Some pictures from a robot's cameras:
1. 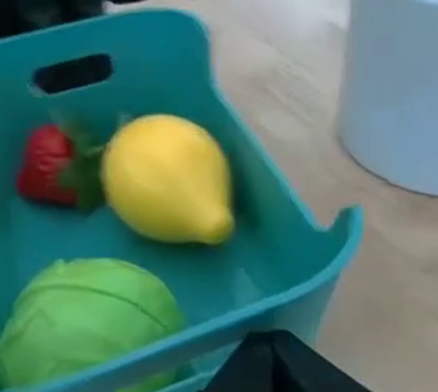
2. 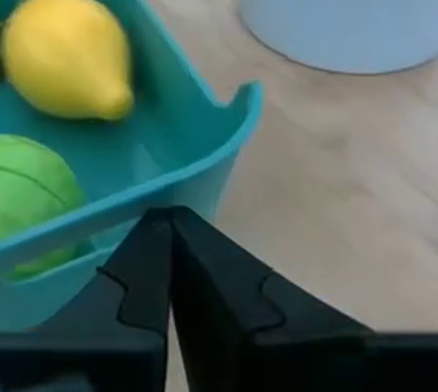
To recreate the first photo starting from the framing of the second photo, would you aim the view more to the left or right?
left
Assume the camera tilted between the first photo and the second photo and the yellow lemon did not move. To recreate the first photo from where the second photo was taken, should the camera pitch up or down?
up
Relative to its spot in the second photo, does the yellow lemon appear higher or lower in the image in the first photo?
lower
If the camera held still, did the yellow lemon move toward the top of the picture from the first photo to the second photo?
yes
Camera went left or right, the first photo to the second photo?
right
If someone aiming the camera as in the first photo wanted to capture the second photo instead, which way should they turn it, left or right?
right
